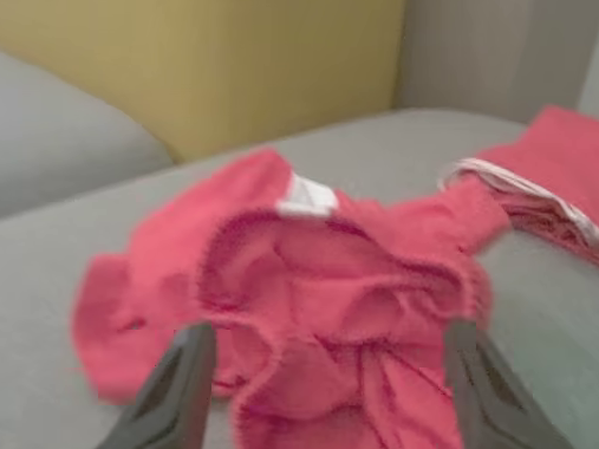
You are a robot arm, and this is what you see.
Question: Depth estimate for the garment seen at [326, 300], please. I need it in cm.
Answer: 23.2

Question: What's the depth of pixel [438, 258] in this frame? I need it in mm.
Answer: 220

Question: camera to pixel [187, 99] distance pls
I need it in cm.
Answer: 69.8

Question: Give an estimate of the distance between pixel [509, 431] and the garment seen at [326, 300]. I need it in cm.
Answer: 15.8

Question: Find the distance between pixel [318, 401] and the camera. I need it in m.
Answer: 0.220

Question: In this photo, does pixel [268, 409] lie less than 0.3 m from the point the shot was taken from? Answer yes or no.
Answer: yes

